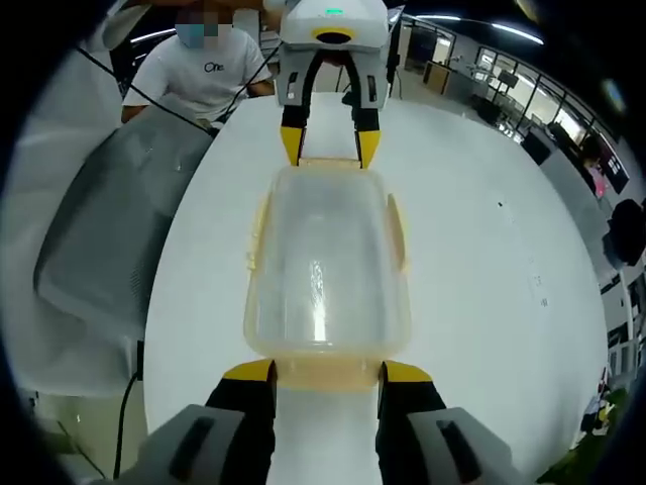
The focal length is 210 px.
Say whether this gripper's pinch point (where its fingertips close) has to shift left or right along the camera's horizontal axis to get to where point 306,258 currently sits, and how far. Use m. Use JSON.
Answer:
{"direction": "left", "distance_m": 0.029}

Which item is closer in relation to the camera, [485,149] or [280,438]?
[280,438]

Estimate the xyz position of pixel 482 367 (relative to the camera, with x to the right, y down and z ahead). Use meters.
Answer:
(0.191, 0.132, 0.178)

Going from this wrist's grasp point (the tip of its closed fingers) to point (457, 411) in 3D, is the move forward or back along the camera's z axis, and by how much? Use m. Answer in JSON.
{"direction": "back", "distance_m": 0.079}

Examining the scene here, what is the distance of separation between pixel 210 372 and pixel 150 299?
12.8 centimetres

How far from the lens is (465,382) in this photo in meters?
0.171

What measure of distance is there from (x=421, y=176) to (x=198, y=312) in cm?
39.2

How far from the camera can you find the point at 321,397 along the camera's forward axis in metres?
0.170

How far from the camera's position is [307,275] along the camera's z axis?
7.86 inches

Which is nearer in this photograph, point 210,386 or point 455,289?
point 210,386

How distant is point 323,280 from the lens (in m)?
0.198

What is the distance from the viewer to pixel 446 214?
28.5cm

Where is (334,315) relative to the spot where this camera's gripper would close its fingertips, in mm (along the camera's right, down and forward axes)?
(-2, -4, 57)

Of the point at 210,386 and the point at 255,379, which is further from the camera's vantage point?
the point at 210,386

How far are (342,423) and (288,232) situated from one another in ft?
0.653

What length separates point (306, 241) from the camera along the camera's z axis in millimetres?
211

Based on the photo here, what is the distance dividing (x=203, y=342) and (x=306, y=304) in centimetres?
12.3

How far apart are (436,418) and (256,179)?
0.342m

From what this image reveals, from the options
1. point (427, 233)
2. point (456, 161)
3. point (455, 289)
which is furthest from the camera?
point (456, 161)

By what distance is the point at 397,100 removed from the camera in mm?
535

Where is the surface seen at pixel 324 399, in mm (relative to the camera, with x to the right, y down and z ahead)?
(0, 134, 169)

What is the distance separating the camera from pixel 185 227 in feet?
0.845

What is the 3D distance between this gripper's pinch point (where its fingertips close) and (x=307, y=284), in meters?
0.080

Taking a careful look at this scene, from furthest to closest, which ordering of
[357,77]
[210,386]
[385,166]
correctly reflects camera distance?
[385,166] → [210,386] → [357,77]

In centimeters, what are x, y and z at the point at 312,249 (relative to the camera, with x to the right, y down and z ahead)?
(-1.2, -0.9, 20.9)

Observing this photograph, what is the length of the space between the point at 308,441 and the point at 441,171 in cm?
46.1

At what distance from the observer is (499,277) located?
0.236 m
